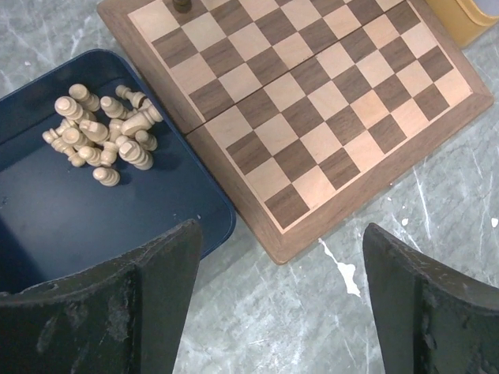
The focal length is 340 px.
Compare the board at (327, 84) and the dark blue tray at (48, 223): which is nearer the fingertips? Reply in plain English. Comparing the board with the dark blue tray, the fingertips are nearer to the board.
